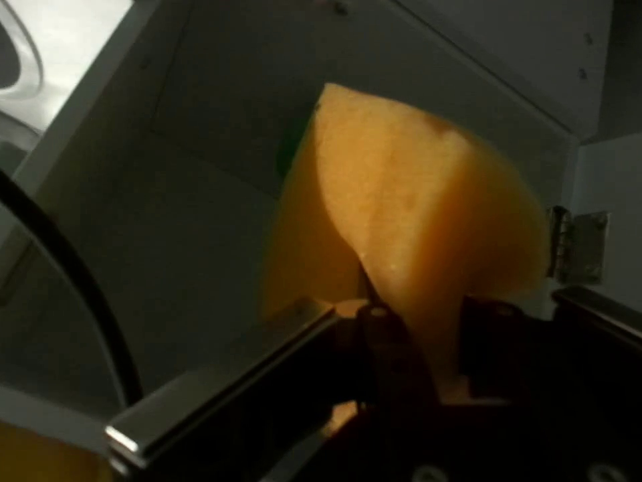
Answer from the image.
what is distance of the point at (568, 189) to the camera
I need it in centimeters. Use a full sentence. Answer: The point at (568, 189) sits 31.6 centimeters from the camera.
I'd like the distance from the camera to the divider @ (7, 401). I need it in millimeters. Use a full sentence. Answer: The camera is separated from the divider @ (7, 401) by 149 millimeters.
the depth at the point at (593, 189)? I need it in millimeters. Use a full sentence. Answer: Looking through the camera, the point at (593, 189) is about 309 millimeters away.
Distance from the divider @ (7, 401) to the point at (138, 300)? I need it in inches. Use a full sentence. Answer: Going straight from the point at (138, 300) to the divider @ (7, 401) covers 11.2 inches.
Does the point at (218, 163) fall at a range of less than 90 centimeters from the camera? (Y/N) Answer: Y
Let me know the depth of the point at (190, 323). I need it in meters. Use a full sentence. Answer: The distance between the lens and the point at (190, 323) is 0.443 meters.
